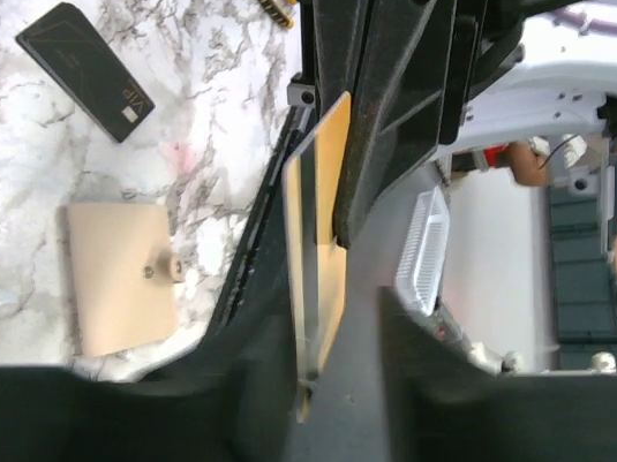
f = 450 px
**If this photo were rotated 360 degrees, which side would the black card at pixel x=64, y=43 be on, left or right?
a. left
b. right**
a

**Looking from the bottom of the picture upward, is the black card at pixel x=64, y=43 seen earlier than the gold VIP card at pixel x=317, y=262?
a. no
b. yes**
a

**After swapping the positions of the gold VIP card at pixel x=317, y=262 and the black card at pixel x=64, y=43 in an editor, which side of the gold VIP card at pixel x=317, y=262 is the black card at pixel x=64, y=43 on, right or left?
a. right
b. left**
a

**If a loop walks image rows from top to bottom, which of the gold VIP card at pixel x=317, y=262 or the black card at pixel x=64, y=43 does it hit first?
a. the black card
b. the gold VIP card**
a

**Moving at the same steady speed straight from the camera, which could the gripper reach first, the gold VIP card at pixel x=317, y=262 or the black card at pixel x=64, y=43?
a. the black card
b. the gold VIP card**
b

